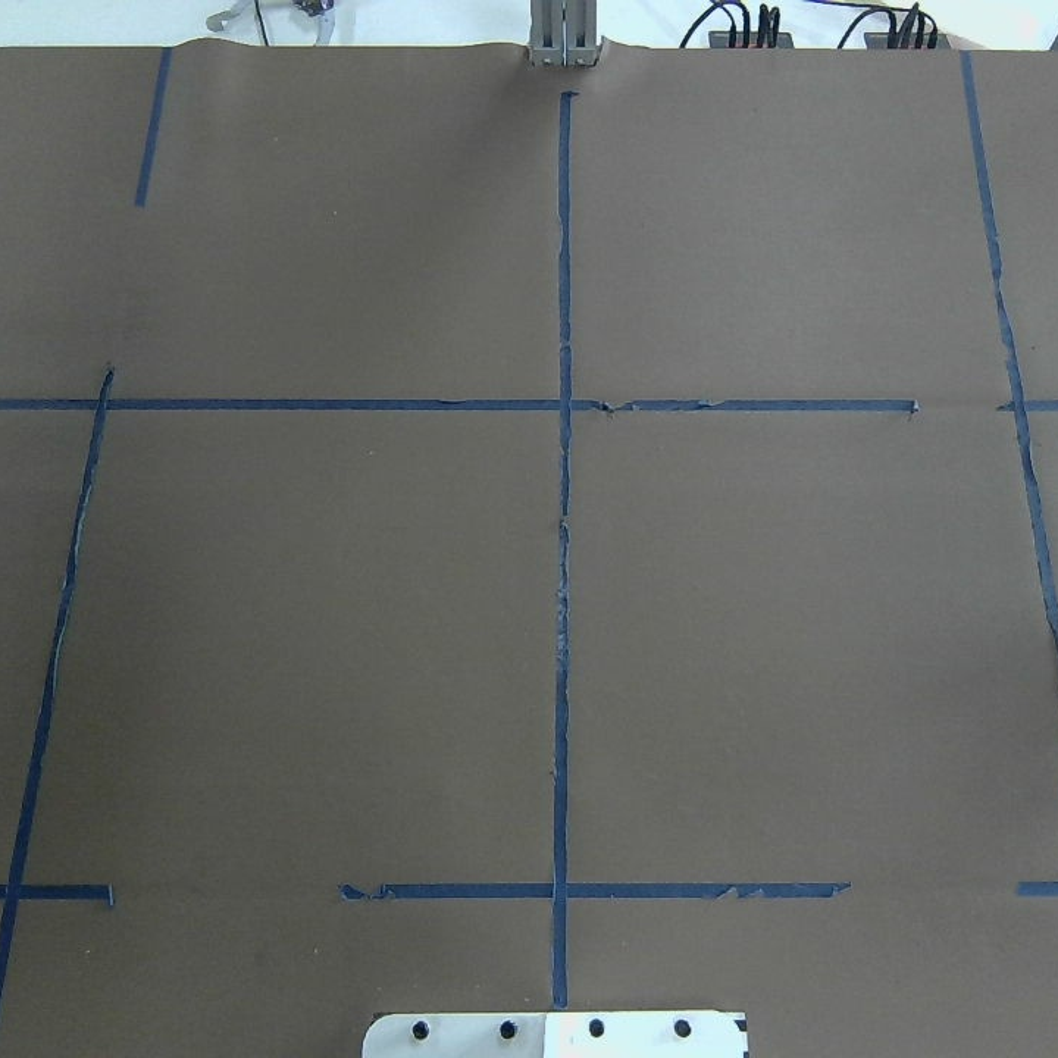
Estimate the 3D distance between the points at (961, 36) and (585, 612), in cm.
83.2
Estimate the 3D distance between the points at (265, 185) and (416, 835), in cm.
62.4
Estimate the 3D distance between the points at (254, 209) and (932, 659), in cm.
73.7
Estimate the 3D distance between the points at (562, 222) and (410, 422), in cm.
24.9
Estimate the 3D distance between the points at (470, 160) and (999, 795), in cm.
73.7
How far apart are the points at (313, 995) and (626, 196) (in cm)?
73.9
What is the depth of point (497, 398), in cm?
89.8
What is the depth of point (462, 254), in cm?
94.9
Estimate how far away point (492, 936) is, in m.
0.74
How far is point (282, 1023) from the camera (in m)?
0.72
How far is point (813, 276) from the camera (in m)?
0.94
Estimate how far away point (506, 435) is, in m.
0.89
